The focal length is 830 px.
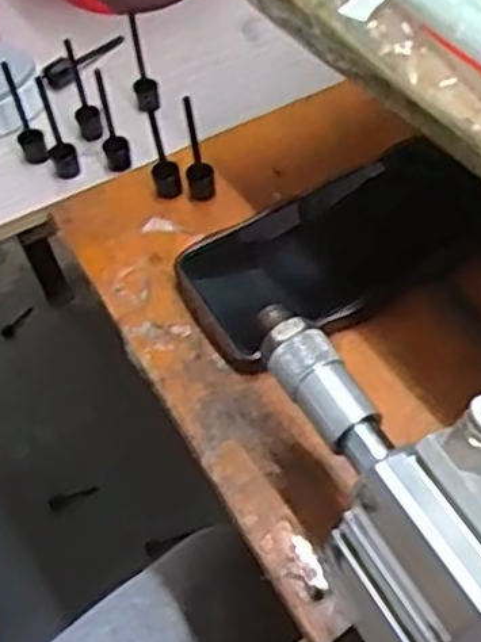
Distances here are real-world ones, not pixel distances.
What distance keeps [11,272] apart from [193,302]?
1.048 m

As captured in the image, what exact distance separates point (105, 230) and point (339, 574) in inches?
9.52

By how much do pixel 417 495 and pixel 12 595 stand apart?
0.949 meters

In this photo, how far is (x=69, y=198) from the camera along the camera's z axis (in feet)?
1.522

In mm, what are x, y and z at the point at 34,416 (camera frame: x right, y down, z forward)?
(-287, 133, 1218)

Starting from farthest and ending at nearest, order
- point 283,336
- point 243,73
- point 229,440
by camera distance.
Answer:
point 243,73 → point 229,440 → point 283,336

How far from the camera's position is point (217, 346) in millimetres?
391

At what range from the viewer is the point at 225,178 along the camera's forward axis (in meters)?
0.444

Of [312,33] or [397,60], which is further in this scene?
[312,33]

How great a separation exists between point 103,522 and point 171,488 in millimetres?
98

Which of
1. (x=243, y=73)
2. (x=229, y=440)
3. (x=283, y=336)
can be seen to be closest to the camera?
(x=283, y=336)

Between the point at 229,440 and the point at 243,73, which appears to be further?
the point at 243,73

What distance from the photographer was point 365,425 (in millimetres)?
281

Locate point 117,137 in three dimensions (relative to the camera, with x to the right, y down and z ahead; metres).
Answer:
(-0.068, -0.103, 0.468)

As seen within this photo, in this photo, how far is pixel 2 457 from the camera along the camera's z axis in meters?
1.204

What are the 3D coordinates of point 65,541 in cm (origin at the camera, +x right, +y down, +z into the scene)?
(-22.7, 28.8, 114.1)

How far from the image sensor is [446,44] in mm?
290

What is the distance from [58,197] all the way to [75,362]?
785 millimetres

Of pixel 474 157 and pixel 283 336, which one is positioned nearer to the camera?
pixel 474 157

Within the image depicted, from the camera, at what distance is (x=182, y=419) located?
0.370 m

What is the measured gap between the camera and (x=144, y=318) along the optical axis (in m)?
0.408

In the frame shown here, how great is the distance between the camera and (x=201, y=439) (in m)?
0.364

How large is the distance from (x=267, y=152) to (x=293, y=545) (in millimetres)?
228
